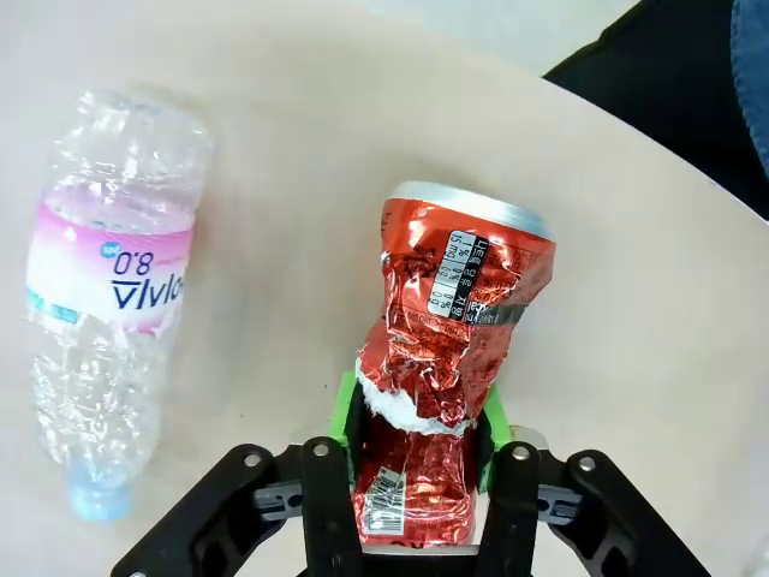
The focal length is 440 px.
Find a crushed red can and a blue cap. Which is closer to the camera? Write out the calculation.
Crushed red can: pixel (469, 255), depth ~ 10.9 cm
Blue cap: pixel (97, 504), depth ~ 14.5 cm
Depths: 10.9 < 14.5
Answer: crushed red can
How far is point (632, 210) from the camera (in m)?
0.150
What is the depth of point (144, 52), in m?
0.132
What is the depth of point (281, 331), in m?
0.163
